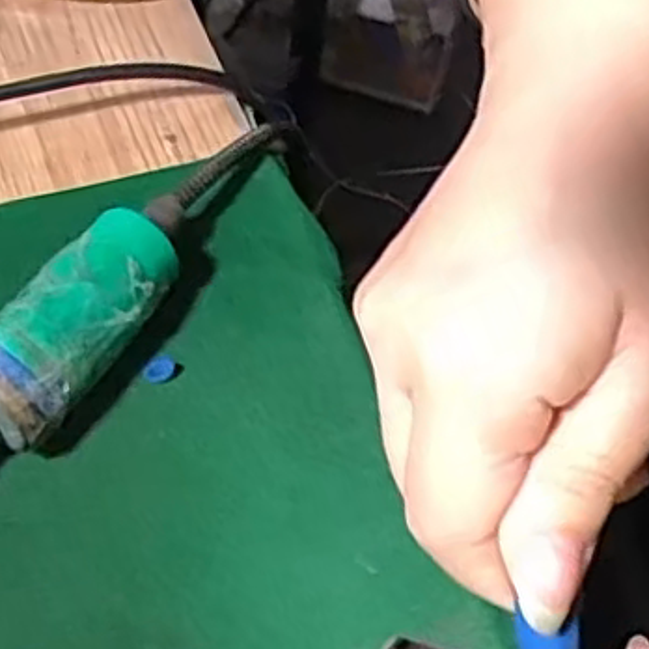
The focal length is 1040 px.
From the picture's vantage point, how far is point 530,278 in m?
0.189

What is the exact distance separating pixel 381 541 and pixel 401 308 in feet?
0.242

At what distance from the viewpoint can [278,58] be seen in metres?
1.547

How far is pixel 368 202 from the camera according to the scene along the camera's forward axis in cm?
137.8

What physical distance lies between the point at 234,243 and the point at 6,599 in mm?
119

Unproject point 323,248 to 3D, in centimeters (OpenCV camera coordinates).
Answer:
(0.0, -2.2, 30.1)

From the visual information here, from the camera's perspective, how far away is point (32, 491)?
0.248m

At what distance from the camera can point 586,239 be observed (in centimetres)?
19.0

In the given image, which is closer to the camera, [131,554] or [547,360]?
[547,360]

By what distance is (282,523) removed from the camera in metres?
0.250

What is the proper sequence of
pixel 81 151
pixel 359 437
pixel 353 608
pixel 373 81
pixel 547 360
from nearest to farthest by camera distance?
pixel 547 360 < pixel 353 608 < pixel 359 437 < pixel 81 151 < pixel 373 81

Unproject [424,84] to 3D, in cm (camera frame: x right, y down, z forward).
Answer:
(13.6, -33.1, 145.9)

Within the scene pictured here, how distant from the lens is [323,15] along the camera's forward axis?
147.9cm

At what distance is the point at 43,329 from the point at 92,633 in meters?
0.071

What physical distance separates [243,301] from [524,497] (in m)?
0.115

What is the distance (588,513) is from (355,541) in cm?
6.8

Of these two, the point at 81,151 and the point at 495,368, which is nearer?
the point at 495,368

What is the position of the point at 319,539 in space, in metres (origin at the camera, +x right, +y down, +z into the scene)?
(-0.001, 0.051, 0.248)

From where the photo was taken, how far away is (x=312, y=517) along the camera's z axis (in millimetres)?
251

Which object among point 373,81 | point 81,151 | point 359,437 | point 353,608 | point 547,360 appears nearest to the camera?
point 547,360

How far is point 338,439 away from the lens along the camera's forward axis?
26.5 cm

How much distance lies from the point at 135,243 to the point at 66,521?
7.2cm

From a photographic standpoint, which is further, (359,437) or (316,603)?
(359,437)
